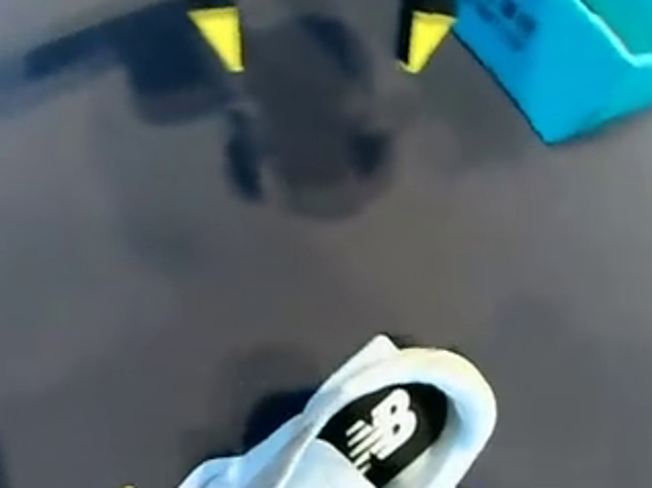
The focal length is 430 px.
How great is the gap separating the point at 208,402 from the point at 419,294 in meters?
0.175

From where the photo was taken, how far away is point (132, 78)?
370 millimetres

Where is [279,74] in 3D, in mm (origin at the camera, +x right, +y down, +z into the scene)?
(-40, -159, 380)

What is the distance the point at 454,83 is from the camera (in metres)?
0.398

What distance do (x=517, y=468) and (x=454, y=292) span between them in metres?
0.150

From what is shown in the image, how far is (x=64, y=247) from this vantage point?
0.309 meters

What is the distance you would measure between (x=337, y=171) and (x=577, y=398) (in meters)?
0.277

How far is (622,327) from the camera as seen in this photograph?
1.091 ft

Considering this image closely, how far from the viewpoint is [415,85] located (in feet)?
1.281

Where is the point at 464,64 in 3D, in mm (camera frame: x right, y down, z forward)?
(143, -193, 409)

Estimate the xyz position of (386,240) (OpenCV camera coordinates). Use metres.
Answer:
(0.047, -0.003, 0.333)

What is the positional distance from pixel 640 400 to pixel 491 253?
0.211m

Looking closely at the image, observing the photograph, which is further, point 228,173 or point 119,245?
point 228,173

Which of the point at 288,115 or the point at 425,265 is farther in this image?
the point at 288,115

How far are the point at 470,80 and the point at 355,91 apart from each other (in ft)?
0.401

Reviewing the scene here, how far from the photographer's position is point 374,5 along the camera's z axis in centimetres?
42.8

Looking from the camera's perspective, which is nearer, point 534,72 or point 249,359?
point 249,359

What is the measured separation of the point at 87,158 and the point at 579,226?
0.449 m

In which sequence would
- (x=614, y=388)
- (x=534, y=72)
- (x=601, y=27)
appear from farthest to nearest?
(x=534, y=72)
(x=614, y=388)
(x=601, y=27)

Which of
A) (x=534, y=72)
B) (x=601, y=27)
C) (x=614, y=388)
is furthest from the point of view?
(x=534, y=72)

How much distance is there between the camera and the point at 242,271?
1.031 ft

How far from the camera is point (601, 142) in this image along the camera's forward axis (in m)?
0.402

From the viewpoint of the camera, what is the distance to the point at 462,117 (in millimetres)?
383
